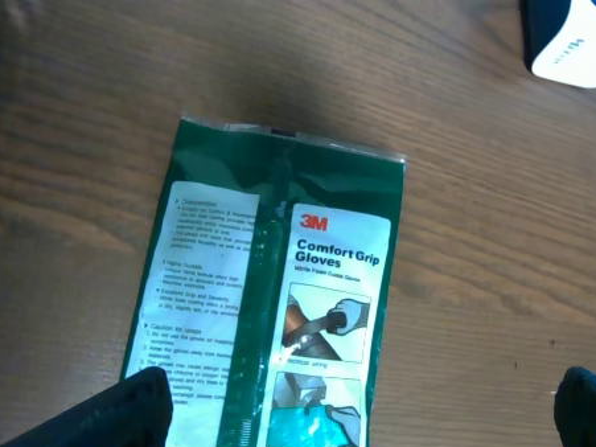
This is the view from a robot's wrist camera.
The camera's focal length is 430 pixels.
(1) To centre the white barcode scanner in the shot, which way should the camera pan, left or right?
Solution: right
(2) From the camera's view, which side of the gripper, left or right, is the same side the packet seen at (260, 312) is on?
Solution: left
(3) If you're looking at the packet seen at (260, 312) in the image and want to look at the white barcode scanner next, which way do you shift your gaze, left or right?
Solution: right
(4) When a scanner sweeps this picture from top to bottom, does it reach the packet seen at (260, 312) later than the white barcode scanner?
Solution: yes
